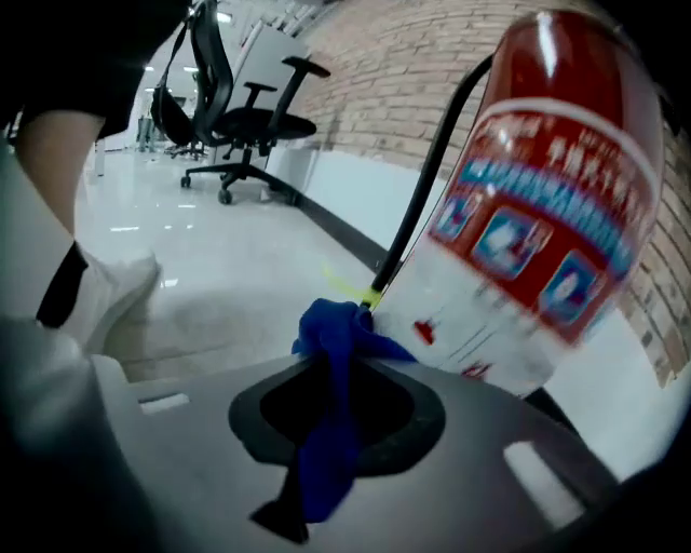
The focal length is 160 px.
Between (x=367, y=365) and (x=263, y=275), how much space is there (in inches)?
13.51

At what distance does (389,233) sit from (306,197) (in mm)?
540

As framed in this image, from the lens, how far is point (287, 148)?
3.252 feet

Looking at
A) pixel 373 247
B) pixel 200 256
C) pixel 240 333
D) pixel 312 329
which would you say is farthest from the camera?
pixel 373 247

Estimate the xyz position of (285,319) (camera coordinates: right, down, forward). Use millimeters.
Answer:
(-110, 89, 287)

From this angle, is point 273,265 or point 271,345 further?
point 273,265

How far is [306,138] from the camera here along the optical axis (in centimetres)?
85.8

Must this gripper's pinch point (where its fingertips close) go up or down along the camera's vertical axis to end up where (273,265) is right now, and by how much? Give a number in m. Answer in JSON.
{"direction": "up", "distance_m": 0.069}

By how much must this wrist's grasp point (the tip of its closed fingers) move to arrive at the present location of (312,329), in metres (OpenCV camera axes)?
(-0.016, -0.011, 0.005)

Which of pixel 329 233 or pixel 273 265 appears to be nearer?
pixel 273 265

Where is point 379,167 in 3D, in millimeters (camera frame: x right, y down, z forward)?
(123, -363, 510)

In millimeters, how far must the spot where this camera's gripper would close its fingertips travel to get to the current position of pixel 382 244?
436

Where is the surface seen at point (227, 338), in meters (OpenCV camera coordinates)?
(-0.183, 0.105, 0.211)

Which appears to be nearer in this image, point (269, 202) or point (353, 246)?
point (353, 246)

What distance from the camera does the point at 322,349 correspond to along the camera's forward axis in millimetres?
103

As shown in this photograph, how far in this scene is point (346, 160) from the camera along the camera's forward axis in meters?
0.612

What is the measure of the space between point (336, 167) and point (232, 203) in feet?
1.650

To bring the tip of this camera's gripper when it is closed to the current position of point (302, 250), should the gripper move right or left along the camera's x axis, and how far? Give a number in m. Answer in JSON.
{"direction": "left", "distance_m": 0.128}

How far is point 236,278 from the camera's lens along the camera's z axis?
0.318m

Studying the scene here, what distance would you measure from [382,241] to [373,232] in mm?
49

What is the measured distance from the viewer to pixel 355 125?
1.868 feet

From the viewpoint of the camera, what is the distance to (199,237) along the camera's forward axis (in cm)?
37.2

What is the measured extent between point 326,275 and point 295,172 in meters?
0.805

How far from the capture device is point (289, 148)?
970 mm

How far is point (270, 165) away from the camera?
1214 mm

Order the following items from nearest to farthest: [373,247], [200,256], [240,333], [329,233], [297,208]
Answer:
[240,333] < [200,256] < [373,247] < [329,233] < [297,208]

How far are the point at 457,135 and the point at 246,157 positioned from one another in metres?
0.989
